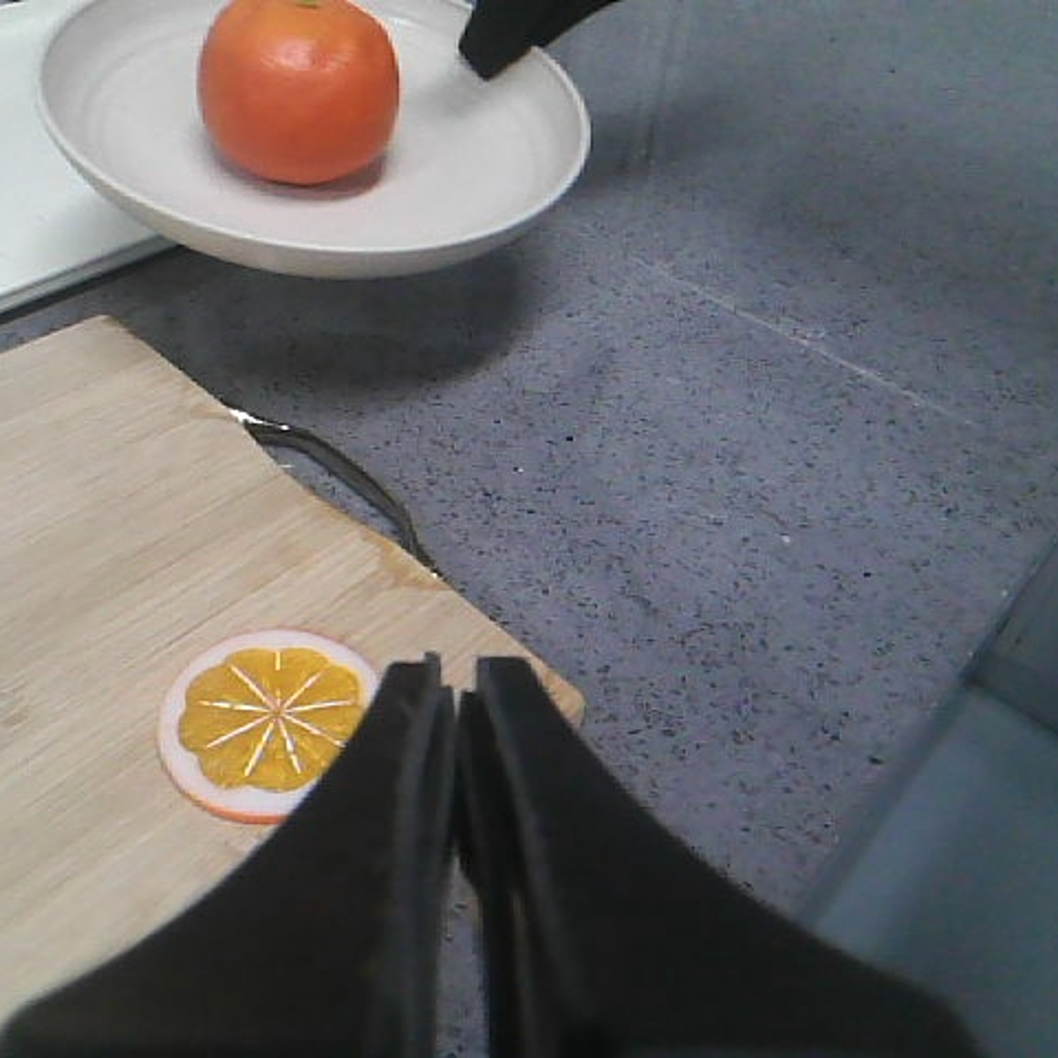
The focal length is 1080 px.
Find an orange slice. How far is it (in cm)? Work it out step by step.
Location: (261, 715)
Endpoints: (195, 799), (318, 635)
Size in pixels = √((318 − 195)² + (799 − 635)²) = 205 px
True size ≈ 5.5 cm
Depth = focal length × true size ÷ size in pixels = 1080 × 5.5 ÷ 205 = 29.0 cm
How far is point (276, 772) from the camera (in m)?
0.267
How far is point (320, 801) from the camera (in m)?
0.088
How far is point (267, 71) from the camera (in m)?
0.375
